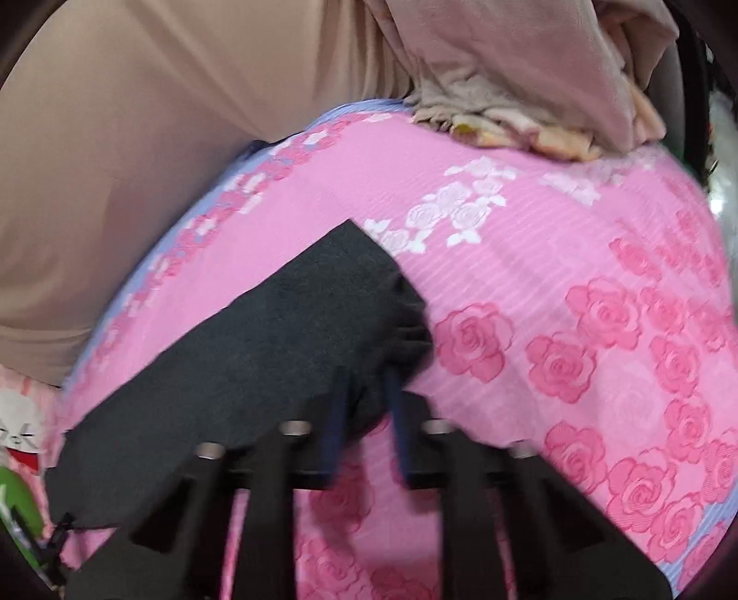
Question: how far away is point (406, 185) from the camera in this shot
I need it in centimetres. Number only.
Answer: 20.1

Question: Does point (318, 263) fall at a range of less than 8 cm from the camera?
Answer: no

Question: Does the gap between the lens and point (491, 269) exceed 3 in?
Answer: yes

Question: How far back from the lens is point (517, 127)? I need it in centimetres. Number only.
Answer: 21.8

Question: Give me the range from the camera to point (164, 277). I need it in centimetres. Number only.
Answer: 31.9

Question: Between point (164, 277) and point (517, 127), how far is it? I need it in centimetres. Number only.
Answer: 46.6

